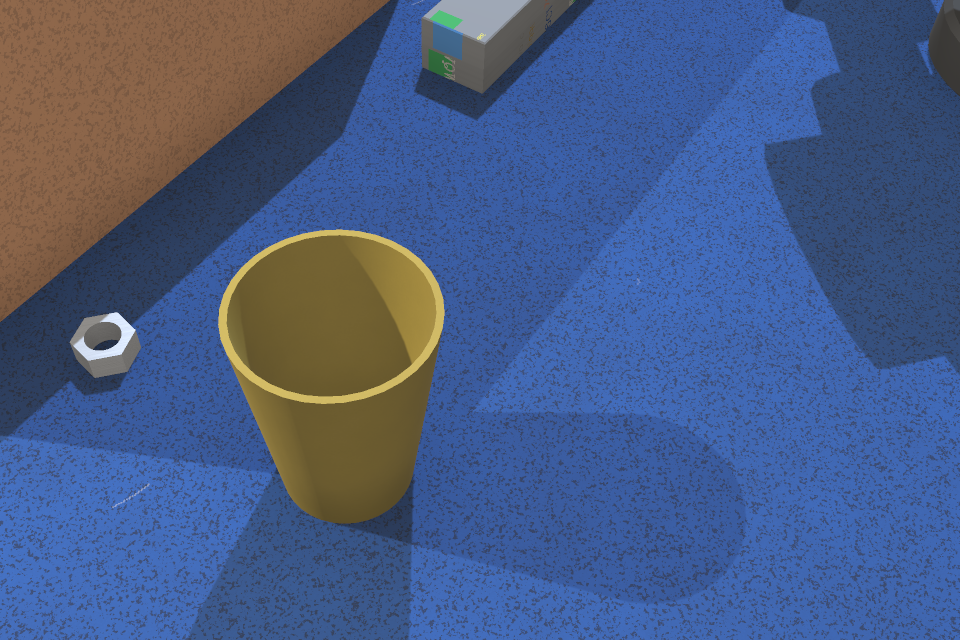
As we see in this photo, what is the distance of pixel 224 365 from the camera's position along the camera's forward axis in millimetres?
528

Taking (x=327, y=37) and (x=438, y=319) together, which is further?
(x=327, y=37)

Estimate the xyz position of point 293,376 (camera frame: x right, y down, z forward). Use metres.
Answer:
(-0.079, 0.024, 0.478)

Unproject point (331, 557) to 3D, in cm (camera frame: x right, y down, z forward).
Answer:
(-6.2, 9.9, 46.9)

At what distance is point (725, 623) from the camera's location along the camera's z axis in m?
0.456

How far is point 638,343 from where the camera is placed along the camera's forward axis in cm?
54.5

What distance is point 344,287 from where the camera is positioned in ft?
1.498

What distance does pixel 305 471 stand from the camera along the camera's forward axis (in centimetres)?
43.9

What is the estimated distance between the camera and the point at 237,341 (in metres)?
0.422

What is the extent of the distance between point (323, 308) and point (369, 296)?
2.1 cm

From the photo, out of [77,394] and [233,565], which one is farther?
[77,394]

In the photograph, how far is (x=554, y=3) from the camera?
2.260 ft

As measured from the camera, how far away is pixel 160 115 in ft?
1.876

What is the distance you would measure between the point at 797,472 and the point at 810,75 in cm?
28.4

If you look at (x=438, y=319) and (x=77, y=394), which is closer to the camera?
(x=438, y=319)

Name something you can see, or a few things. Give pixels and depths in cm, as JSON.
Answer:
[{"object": "nut", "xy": [100, 333], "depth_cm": 53.0}]

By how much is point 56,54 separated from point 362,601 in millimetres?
271

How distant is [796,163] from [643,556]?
0.266 metres
